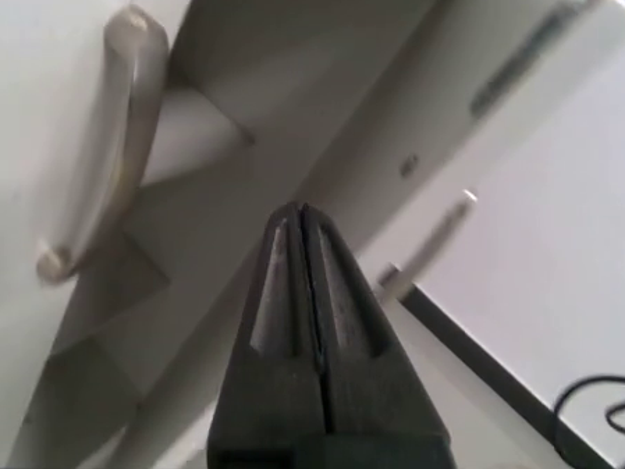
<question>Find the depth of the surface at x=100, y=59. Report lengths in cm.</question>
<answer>Roughly 13.1 centimeters from the viewpoint.</answer>
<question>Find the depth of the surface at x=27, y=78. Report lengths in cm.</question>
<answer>Roughly 11.3 centimeters from the viewpoint.</answer>
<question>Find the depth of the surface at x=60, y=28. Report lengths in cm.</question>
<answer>Roughly 11.3 centimeters from the viewpoint.</answer>
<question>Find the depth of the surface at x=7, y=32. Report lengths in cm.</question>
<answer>Roughly 10.5 centimeters from the viewpoint.</answer>
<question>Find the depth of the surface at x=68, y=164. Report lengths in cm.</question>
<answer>Roughly 14.9 centimeters from the viewpoint.</answer>
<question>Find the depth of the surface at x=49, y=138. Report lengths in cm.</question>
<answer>Roughly 13.3 centimeters from the viewpoint.</answer>
